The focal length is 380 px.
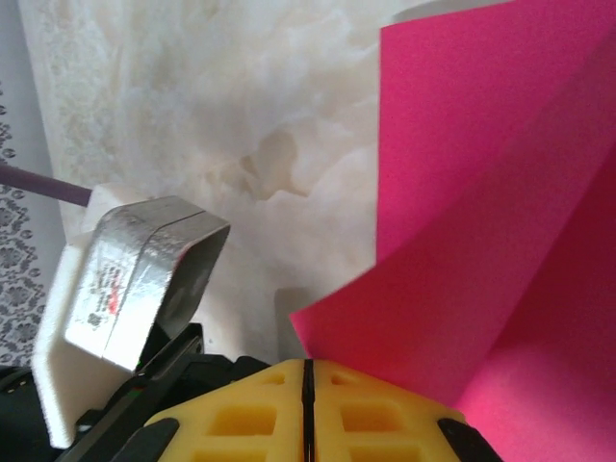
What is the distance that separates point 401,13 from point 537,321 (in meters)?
0.086

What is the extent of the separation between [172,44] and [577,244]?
20.5 cm

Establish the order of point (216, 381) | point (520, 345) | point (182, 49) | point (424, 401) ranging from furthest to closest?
point (182, 49)
point (216, 381)
point (520, 345)
point (424, 401)

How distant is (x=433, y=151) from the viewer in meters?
0.100

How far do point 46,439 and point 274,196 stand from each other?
0.379 ft

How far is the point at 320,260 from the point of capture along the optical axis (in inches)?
5.70

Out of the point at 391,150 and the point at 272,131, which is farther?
the point at 272,131

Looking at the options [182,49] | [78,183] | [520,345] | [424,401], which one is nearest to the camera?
[424,401]

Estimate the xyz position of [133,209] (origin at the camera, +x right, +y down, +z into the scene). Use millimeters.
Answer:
(-46, -7, 100)

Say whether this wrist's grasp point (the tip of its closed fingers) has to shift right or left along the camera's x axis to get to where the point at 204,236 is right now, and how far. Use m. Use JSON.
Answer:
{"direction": "left", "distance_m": 0.030}

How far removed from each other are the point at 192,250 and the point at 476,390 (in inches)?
3.35

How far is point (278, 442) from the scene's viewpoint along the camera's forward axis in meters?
0.057

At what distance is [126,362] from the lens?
99mm

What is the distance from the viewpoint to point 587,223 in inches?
2.89

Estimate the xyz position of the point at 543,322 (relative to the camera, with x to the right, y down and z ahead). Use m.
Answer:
(0.053, 0.020, 0.085)

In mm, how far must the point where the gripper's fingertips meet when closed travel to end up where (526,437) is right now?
56

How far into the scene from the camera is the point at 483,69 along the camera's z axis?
3.36 inches

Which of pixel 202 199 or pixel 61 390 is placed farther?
pixel 202 199

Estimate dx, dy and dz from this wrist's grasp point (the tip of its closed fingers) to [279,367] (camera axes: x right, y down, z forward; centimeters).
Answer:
(-0.7, -0.6, -0.9)

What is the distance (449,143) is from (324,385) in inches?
2.58

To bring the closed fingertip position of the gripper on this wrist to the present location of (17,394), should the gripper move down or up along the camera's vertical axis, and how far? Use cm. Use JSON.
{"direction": "down", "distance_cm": 2.3}

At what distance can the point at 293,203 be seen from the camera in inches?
5.92

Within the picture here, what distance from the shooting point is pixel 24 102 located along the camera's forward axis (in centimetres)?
54.1

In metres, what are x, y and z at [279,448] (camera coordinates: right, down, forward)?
(-0.004, 0.032, 0.056)

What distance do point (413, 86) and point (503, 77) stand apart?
0.025m

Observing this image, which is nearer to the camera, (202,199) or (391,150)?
(391,150)

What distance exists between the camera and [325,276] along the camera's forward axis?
144mm
